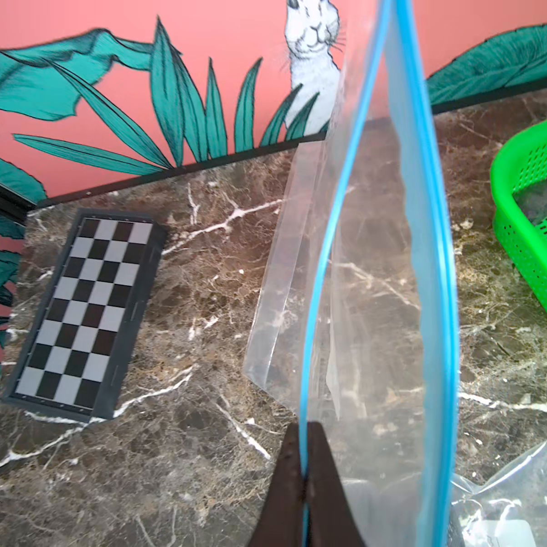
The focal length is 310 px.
| the checkerboard physical width | 130 mm |
